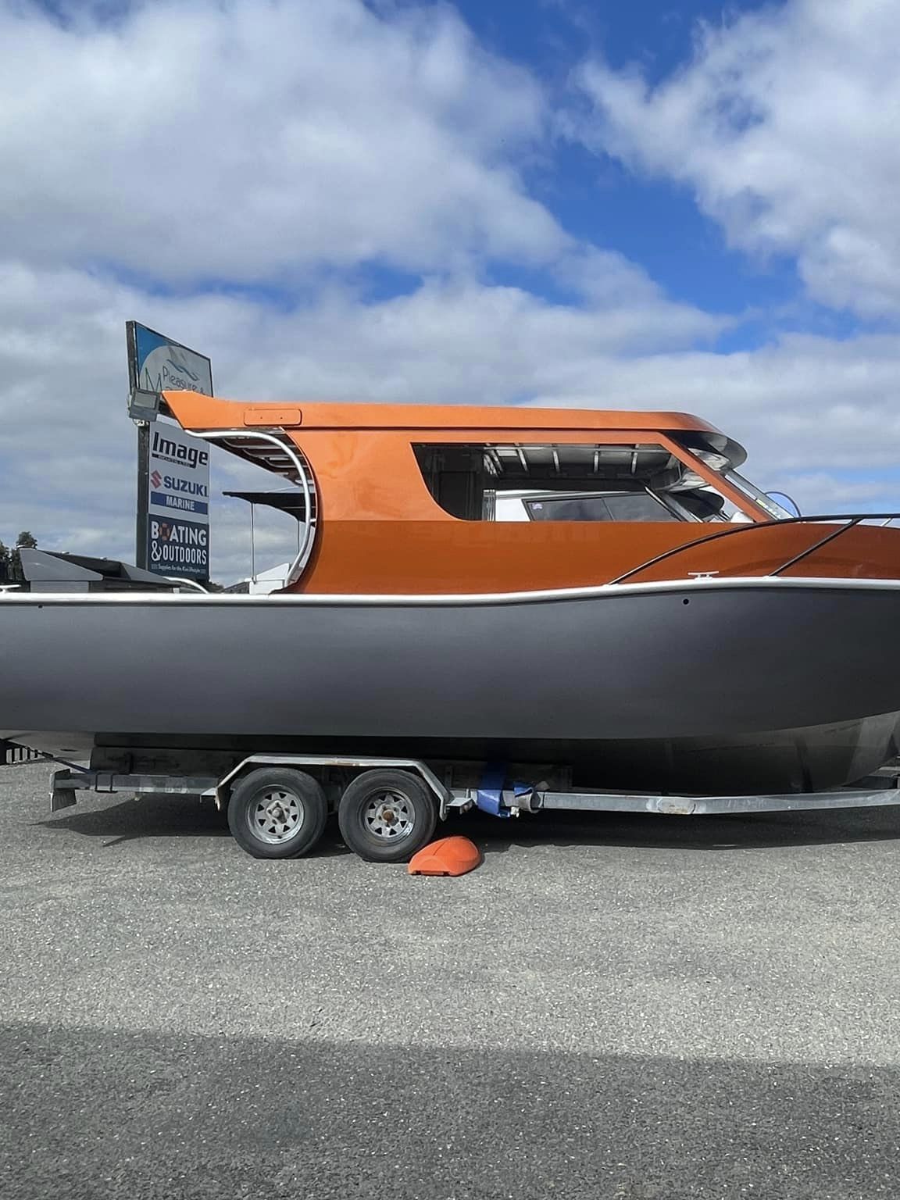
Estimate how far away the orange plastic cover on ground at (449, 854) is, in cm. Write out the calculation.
Opposite edges: (409, 860), (482, 860)
Real size ≈ 37.2 cm
Apparent size = 482 - 409 = 73 px
Focal length ≈ 1030 px
Depth = focal length * real size / apparent size = 1030 * 37.2 / 73 = 524.9 cm
